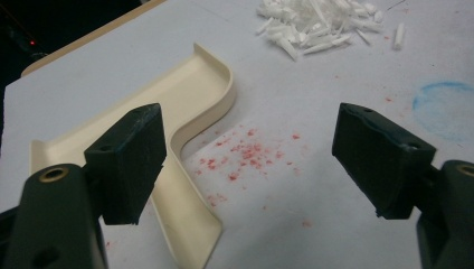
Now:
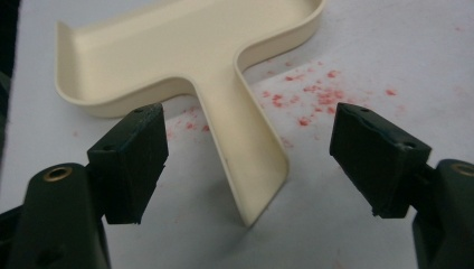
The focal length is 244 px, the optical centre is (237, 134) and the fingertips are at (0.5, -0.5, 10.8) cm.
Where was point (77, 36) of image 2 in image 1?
[49, 148]
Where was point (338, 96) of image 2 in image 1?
[257, 149]
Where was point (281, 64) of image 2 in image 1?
[212, 133]
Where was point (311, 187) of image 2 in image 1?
[243, 229]
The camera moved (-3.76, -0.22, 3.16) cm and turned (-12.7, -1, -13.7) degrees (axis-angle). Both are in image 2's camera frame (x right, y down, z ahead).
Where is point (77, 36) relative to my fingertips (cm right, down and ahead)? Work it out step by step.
Same point in image 1: (49, 148)
Lens distortion: small
Corrected for the turn = (49, 148) rotated by (12.7, 1, 13.7) degrees = (58, 49)
Disparity in x = 58 - 77 = -19 px
Pixels from centre = 58 - 237 = -179 px
Depth = (focal length * move right - pixels from centre * move ahead) / disparity = (244 * (-3.76) - (-179) * 3.16) / (-19) = (-917.44 - (-565.64)) / (-19) = -351.8 / (-19) = 18.5 cm
Right of the camera ≈ -12.3 cm
Down from the camera ≈ -7.5 cm
From the fingertips = (right, down, depth) - fingertips = (-12.3, -7.5, 18.5) - (0.5, -0.5, 10.8) = (-12.8, -7.0, 7.7) cm
Between the fingers? no
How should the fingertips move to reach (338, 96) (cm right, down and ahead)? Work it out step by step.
Same point in image 1: (257, 149)
Lens distortion: small
Corrected for the turn = (257, 149) rotated by (12.7, 1, 13.7) degrees = (264, 100)
Disparity in x = 264 - 338 = -74 px
Pixels from centre = 264 - 237 = 27 px
Depth = (focal length * move right - pixels from centre * move ahead) / disparity = (244 * (-3.76) - 27 * 3.16) / (-74) = (-917.44 - 85.32) / (-74) = -1002.76 / (-74) = 13.6 cm
Right of the camera = (x - centre x) * depth / focal length = (338 - 237) * 13.6 / 244 = 5.6 cm
Down from the camera = (y - centre y) * depth / focal length = (96 - 134) * 13.6 / 244 = -2.1 cm
From the fingertips = (right, down, depth) - fingertips = (5.6, -2.1, 13.6) - (0.5, -0.5, 10.8) = (5.1, -1.6, 2.8) cm
Between the fingers? no
